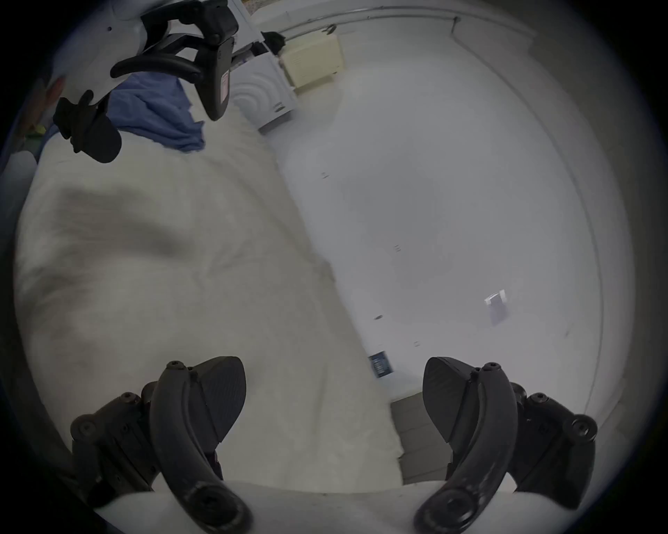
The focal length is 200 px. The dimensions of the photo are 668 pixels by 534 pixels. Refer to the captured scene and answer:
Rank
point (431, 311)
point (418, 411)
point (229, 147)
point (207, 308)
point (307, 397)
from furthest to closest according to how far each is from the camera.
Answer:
point (431, 311), point (418, 411), point (229, 147), point (307, 397), point (207, 308)

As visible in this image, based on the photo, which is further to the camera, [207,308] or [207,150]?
[207,150]

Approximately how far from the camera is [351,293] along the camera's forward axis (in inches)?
47.09

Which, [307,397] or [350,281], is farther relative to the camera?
[350,281]

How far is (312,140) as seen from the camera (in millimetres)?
1238

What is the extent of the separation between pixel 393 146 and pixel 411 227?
58.0cm

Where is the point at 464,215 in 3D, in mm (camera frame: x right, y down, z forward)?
(837, -333, 1067)

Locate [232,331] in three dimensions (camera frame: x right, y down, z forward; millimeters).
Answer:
(-172, 109, 297)

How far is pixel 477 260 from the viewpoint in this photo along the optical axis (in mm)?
1055

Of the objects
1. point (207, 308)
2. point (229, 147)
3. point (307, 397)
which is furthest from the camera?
point (229, 147)

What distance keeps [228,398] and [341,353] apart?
2.271 feet

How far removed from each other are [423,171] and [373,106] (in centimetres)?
66.0

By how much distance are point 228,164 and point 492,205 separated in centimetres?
150.0

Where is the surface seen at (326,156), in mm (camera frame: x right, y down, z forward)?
(-51, -754, 1220)

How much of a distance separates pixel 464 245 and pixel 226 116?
145.0 cm

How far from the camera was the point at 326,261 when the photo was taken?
1066 millimetres

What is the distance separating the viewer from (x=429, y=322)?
111.5 centimetres

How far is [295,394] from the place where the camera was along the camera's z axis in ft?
1.172

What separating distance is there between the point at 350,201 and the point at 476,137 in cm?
113.8

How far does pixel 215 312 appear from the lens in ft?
0.916

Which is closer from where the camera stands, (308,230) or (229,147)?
(229,147)

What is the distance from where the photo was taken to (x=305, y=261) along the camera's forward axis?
0.813 metres

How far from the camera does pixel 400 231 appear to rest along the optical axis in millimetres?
1143
